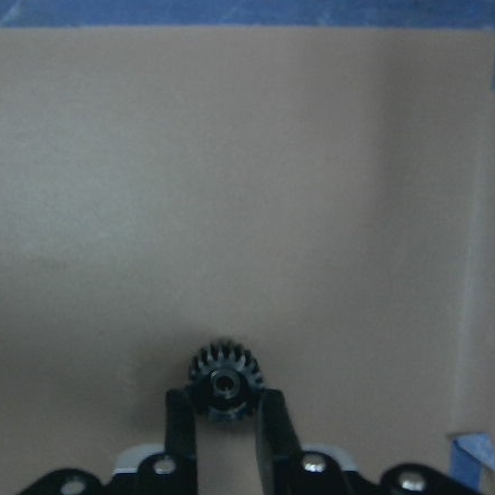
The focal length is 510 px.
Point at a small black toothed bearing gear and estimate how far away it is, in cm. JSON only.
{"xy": [226, 385], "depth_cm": 15.6}
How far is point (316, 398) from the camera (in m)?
0.161
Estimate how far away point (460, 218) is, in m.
0.151
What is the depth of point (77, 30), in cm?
14.7
